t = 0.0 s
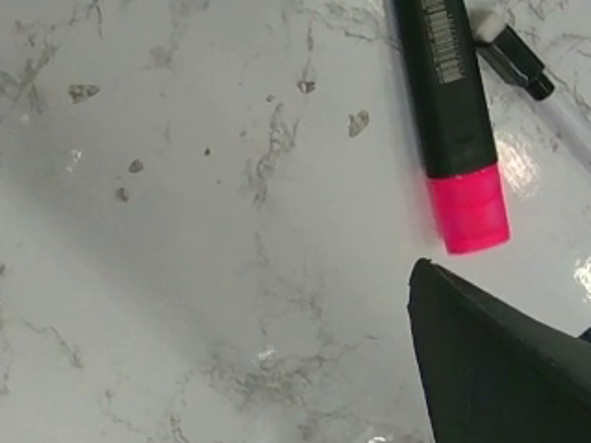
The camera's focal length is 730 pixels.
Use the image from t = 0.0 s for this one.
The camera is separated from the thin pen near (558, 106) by 0.29m.
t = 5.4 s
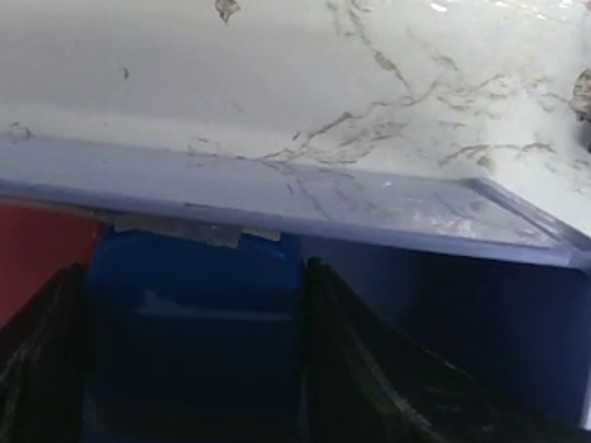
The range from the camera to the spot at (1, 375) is 0.09m.
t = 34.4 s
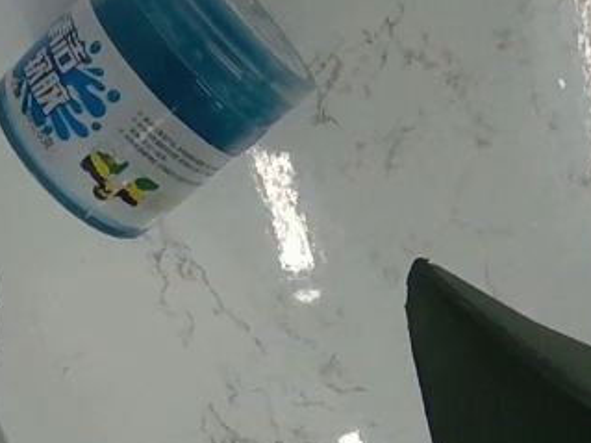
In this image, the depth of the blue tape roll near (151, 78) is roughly 0.18m.
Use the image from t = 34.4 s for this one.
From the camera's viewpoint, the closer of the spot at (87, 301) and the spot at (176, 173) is the spot at (176, 173).
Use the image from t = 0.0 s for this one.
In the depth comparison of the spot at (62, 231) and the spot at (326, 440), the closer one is the spot at (62, 231).
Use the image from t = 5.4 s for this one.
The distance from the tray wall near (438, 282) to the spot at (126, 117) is 0.08m.
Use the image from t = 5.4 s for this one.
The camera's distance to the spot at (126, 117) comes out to 0.17m.
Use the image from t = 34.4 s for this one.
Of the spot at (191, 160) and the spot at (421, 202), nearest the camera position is the spot at (191, 160).
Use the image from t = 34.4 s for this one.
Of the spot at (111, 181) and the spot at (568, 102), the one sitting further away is the spot at (568, 102).
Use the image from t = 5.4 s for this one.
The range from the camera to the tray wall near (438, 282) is 0.17m.
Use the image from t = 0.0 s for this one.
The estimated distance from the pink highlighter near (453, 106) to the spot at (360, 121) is 0.03m.
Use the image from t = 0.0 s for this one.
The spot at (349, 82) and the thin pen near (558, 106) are 0.08m apart.
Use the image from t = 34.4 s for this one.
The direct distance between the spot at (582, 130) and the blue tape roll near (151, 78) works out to 0.15m.
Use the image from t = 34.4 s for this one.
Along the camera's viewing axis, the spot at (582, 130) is 0.26m out.
